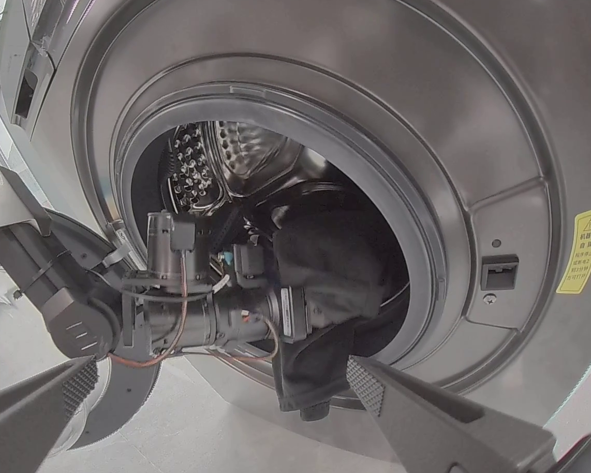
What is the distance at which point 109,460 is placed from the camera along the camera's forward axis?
0.49 m

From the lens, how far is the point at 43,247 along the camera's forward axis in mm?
142

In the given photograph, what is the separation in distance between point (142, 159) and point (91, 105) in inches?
2.80

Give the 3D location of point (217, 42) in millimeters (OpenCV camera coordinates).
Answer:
(-37, -106, 121)

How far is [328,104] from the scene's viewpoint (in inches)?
5.10

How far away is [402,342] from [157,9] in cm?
29.0

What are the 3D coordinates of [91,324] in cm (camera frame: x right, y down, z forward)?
(-14.2, 6.7, 15.2)

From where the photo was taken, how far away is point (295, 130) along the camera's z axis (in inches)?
5.48

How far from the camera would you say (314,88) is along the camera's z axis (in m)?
0.13

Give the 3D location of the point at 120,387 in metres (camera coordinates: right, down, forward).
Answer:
(-0.256, 0.245, 0.327)

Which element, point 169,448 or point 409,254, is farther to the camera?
point 169,448

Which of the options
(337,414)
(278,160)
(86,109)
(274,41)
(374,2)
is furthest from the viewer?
(278,160)

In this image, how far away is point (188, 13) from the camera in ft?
0.36

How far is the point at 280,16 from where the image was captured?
4.11 inches

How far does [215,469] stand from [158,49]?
720 mm

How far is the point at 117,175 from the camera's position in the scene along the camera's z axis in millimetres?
225

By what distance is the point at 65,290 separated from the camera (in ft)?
0.47

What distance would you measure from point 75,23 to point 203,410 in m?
0.79

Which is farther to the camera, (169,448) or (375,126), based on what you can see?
(169,448)

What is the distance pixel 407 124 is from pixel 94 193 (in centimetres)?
33.2

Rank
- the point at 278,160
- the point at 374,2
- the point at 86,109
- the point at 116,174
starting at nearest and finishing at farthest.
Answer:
the point at 374,2
the point at 86,109
the point at 116,174
the point at 278,160

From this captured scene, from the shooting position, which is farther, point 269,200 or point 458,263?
point 269,200

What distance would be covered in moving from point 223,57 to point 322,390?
28.7 cm
